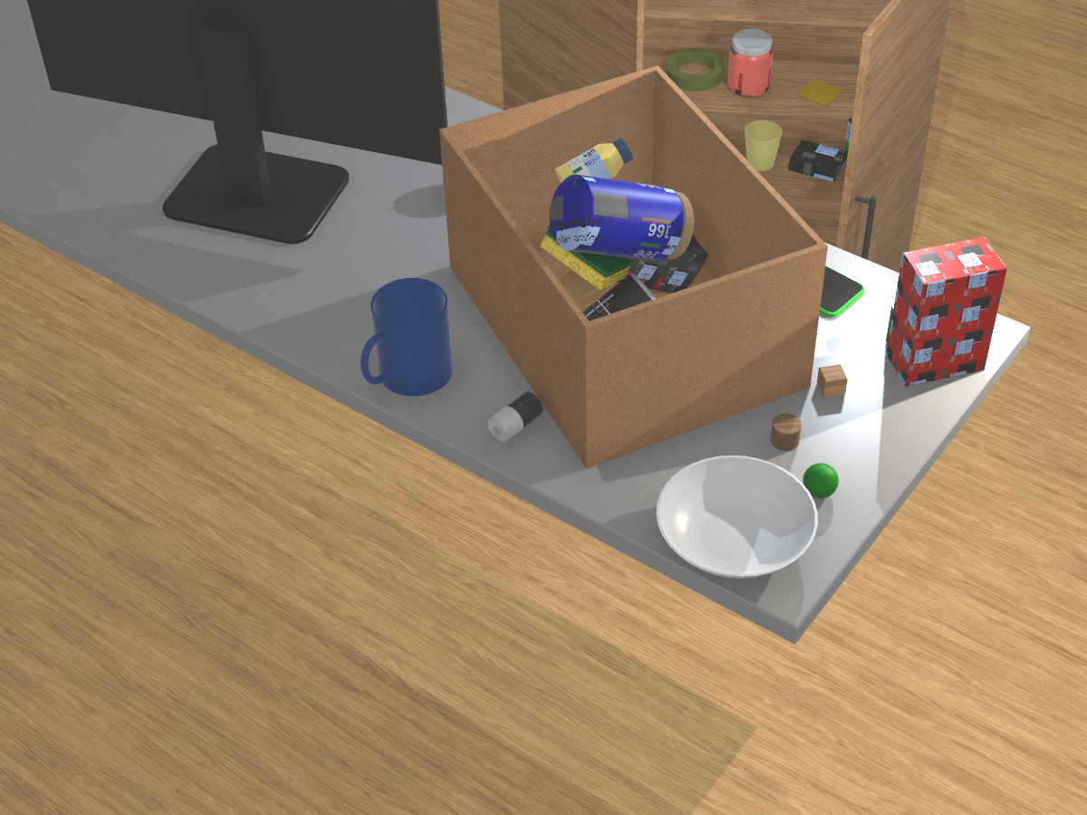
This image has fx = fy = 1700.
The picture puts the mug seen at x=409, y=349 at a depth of 1.99m.
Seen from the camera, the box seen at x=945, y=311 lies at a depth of 1.96m.
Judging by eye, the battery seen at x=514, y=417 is 1.98m from the camera.
